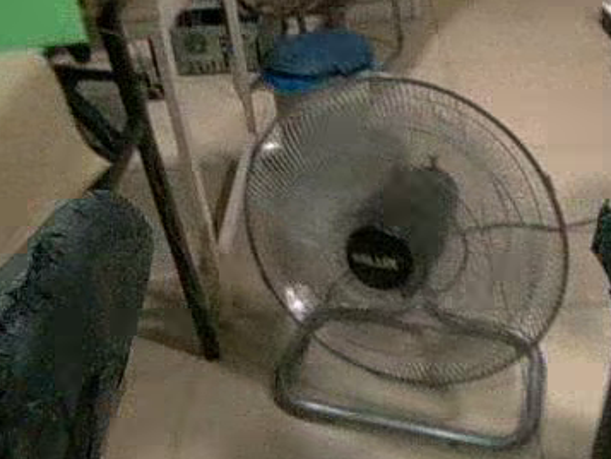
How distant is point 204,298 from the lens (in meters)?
1.103

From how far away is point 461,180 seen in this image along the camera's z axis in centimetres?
87.0

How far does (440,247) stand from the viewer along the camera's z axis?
2.853ft

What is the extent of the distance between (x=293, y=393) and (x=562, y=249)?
491 mm

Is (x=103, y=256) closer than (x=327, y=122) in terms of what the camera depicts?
Yes

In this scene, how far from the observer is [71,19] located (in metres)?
0.552

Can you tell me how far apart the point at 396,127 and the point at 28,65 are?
465 millimetres

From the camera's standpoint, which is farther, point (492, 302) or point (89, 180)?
point (492, 302)

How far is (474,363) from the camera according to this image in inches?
36.33

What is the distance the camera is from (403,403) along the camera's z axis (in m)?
1.060

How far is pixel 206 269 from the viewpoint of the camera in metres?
1.197

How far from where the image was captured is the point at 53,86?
0.560 m

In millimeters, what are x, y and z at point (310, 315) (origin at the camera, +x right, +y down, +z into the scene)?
(8, 118, 977)

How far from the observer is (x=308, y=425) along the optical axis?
1.048 m

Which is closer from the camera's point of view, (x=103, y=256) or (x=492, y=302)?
(x=103, y=256)

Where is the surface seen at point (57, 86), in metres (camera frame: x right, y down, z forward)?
(-0.203, -0.117, 0.566)

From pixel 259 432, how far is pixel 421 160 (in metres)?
0.470

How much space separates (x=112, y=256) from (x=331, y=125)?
2.655ft

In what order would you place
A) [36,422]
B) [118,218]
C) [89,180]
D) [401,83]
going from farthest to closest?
[401,83] > [89,180] > [118,218] > [36,422]

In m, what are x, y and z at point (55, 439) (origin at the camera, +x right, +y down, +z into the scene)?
(-0.024, 0.020, 0.070)

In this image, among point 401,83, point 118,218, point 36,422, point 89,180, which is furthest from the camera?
point 401,83

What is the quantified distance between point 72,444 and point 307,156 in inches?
32.99
